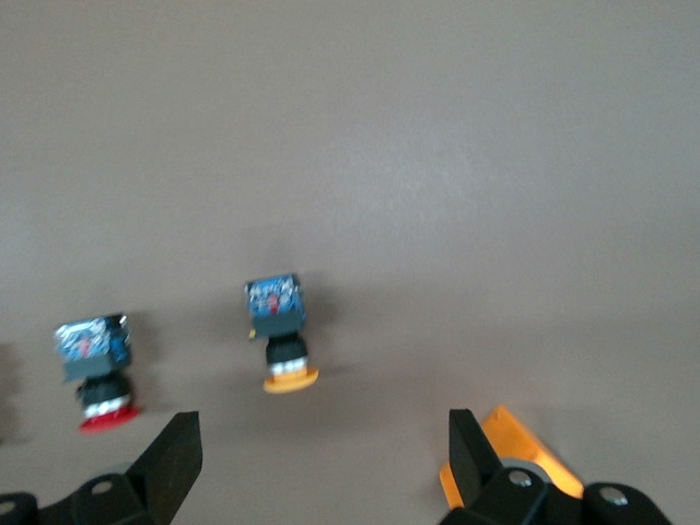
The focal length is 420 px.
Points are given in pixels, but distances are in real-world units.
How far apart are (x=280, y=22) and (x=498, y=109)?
0.557 ft

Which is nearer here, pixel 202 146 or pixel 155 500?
pixel 155 500

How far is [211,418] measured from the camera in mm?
322

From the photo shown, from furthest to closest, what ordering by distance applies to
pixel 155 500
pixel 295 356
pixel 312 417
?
pixel 312 417 > pixel 295 356 > pixel 155 500

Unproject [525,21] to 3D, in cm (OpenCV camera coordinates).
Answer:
(12.5, -17.5, 30.2)

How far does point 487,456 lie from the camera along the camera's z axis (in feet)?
0.381

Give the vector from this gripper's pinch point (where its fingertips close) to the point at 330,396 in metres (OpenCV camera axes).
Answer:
(-0.006, 0.040, 0.156)

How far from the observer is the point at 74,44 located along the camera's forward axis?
0.305 metres

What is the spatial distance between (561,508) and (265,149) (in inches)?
10.94

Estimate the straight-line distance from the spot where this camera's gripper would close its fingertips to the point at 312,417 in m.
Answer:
0.168

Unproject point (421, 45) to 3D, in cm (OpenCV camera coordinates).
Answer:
(5.0, -15.8, 30.4)

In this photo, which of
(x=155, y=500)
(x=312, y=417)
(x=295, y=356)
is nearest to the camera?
(x=155, y=500)

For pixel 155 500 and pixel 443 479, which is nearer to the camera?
pixel 155 500

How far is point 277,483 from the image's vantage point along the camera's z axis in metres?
0.324

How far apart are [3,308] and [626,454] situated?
19.12 inches

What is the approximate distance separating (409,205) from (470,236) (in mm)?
51

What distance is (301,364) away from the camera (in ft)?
0.986

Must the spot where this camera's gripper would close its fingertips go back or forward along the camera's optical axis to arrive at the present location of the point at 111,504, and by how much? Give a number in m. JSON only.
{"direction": "back", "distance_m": 0.067}

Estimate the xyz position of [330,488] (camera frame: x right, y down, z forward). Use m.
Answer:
(-0.017, 0.173, 0.324)

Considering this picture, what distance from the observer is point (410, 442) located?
322mm

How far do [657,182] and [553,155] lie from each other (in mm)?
80

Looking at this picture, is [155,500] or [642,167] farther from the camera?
[642,167]

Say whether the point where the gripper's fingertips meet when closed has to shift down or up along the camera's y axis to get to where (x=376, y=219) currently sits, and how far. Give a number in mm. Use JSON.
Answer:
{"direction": "up", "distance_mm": 93}

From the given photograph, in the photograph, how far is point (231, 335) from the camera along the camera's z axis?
318 millimetres

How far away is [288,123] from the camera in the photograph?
0.308 meters

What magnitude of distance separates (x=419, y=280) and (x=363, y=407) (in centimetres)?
10.5

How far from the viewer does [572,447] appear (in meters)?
0.321
